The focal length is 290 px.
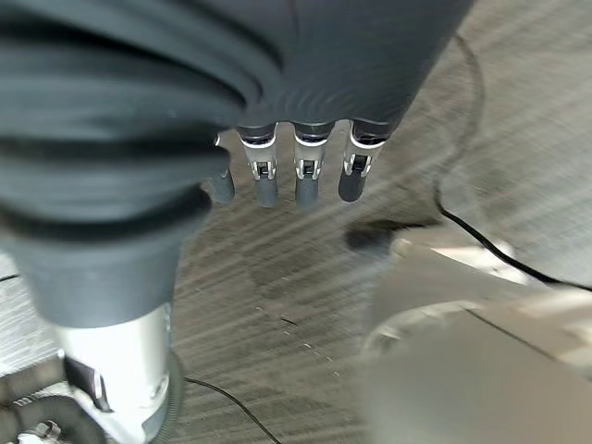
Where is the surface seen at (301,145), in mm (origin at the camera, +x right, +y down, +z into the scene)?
(11, -53, 170)

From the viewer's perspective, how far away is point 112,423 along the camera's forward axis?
8.2 cm

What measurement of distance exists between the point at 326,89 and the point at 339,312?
0.60m

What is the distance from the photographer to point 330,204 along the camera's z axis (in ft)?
1.97

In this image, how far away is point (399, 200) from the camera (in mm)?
558

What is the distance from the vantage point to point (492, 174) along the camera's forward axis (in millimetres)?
507

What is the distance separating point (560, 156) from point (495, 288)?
427 millimetres

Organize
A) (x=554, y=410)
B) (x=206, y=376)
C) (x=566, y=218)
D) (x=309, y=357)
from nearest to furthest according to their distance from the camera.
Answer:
(x=554, y=410), (x=566, y=218), (x=309, y=357), (x=206, y=376)

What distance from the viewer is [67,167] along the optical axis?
0.04m

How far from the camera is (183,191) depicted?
6.3 centimetres

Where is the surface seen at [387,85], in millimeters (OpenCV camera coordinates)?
(32, -46, 88)

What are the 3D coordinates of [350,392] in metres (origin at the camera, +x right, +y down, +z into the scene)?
(0.152, 0.348, 0.655)

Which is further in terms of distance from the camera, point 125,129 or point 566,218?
point 566,218

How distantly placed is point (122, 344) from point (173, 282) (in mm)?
18

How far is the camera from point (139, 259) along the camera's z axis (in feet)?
0.19

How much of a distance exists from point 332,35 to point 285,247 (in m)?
0.59

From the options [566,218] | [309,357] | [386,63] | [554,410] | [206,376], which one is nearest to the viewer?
[386,63]

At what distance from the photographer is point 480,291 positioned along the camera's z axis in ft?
0.72

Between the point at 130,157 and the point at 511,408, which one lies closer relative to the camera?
the point at 130,157

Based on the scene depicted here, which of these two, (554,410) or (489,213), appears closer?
(554,410)

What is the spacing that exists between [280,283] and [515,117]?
0.53 m

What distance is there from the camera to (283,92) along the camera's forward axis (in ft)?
0.26

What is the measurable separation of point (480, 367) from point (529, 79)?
0.53 metres
